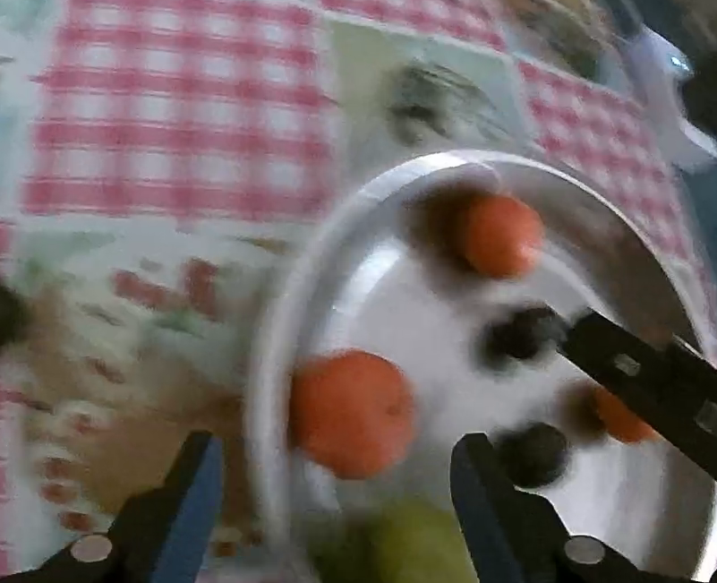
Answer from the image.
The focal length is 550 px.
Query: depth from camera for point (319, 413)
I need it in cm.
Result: Depth: 15.6 cm.
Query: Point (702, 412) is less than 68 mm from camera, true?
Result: nope
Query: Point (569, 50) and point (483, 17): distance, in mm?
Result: I'd say 75 mm.
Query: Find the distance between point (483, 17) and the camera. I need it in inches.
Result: About 12.0 in from the camera.
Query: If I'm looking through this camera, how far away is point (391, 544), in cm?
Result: 15.2 cm, roughly.
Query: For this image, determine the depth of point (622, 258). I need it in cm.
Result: Approximately 24.9 cm.
